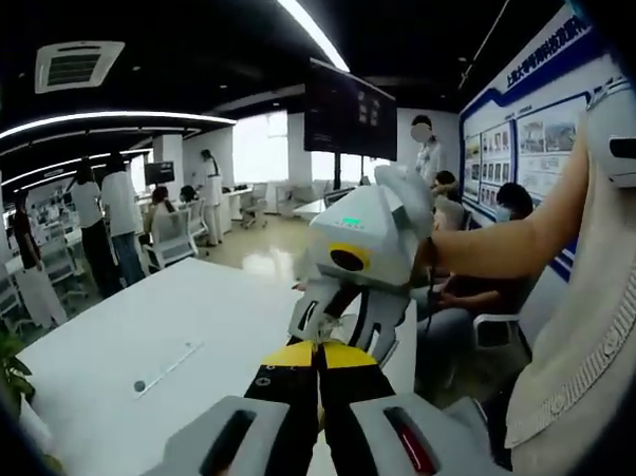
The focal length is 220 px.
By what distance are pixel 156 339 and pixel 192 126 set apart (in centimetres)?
661.7

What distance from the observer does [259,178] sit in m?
5.390

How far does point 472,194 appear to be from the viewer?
302.2 cm

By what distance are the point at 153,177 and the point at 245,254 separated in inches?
78.28

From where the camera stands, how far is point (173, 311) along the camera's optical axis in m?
0.660

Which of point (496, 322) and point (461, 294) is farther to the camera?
point (461, 294)

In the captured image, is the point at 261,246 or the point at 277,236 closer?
the point at 261,246

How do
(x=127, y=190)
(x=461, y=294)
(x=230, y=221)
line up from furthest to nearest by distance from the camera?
(x=230, y=221) > (x=127, y=190) > (x=461, y=294)

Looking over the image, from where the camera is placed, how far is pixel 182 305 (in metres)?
0.700

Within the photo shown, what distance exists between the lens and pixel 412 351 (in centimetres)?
50.9

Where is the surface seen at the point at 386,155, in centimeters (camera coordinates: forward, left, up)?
(100.1, -33.1, 39.9)

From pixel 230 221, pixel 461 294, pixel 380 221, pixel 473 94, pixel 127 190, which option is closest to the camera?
pixel 380 221

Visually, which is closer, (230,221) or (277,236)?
(277,236)

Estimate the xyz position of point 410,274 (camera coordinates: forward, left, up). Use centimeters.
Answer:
(13.5, -6.0, -2.4)

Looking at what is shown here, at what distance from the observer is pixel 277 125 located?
496.1cm

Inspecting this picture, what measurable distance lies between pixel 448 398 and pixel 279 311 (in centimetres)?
118.6

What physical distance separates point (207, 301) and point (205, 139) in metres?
6.497

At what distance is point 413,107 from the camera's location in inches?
149.05

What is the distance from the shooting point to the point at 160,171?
2845mm

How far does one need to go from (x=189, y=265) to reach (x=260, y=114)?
207.11 inches

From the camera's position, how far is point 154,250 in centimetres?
186.6

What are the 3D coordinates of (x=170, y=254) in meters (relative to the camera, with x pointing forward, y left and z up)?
(2.035, 1.588, -0.183)

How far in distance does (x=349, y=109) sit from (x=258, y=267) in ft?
7.957
